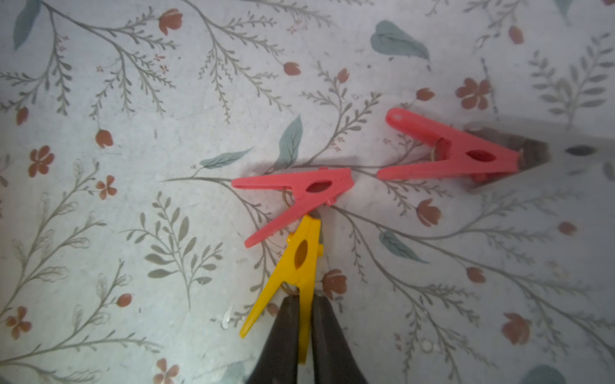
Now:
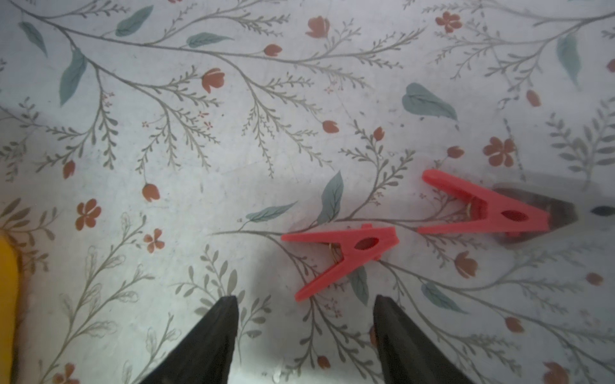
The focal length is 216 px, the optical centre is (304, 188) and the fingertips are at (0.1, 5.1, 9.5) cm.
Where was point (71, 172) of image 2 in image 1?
[25, 119]
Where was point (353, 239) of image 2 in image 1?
[305, 182]
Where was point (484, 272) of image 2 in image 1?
[447, 220]
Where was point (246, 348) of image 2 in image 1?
[195, 295]
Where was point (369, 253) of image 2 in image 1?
[321, 196]
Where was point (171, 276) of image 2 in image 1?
[123, 223]
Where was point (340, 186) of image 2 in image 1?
[299, 131]
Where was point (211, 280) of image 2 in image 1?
[162, 227]
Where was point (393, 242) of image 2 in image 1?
[347, 184]
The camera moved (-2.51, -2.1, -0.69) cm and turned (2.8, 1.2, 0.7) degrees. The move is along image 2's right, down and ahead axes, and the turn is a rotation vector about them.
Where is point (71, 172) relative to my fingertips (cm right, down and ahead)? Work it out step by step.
Same point in image 1: (25, 119)
Lens distortion: small
Corrected for the turn = (25, 119) rotated by (-2.8, -1.2, -0.7) degrees = (16, 132)
Disparity in x = 16 − 71 = -55 px
Pixels from centre = 16 − 304 = -288 px
Depth = (focal length × move right − pixels from centre × move ahead) / disparity = (216 × (-2.51) − (-288) × (-0.69)) / (-55) = (-542.16 − 198.72) / (-55) = -740.88 / (-55) = 13.5 cm
Right of the camera = (x − centre x) × depth / focal length = (71 − 304) × 13.5 / 216 = -14.6 cm
Down from the camera = (y − centre y) × depth / focal length = (172 − 188) × 13.5 / 216 = -1.0 cm
Offset = (right, down, depth) − fingertips = (-14.6, -1.0, 13.5) − (0.1, 5.1, 9.5) = (-14.7, -6.1, 4.0) cm
Would the fingertips close on that exact spot? no
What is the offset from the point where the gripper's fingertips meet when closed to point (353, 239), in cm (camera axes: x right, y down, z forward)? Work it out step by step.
Same point in image 1: (305, 182)
Lens distortion: small
Corrected for the turn = (305, 182) rotated by (-2.8, -1.2, -0.7) degrees = (300, 193)
Disparity in x = 300 − 353 = -53 px
Pixels from centre = 300 − 304 = -4 px
Depth = (focal length × move right − pixels from centre × move ahead) / disparity = (216 × (-2.51) − (-4) × (-0.69)) / (-53) = (-542.16 − 2.76) / (-53) = -544.92 / (-53) = 10.3 cm
Right of the camera = (x − centre x) × depth / focal length = (353 − 304) × 10.3 / 216 = 2.3 cm
Down from the camera = (y − centre y) × depth / focal length = (239 − 188) × 10.3 / 216 = 2.4 cm
Offset = (right, down, depth) − fingertips = (2.3, 2.4, 10.3) − (0.1, 5.1, 9.5) = (2.2, -2.7, 0.8) cm
Would the fingertips close on that exact spot? no
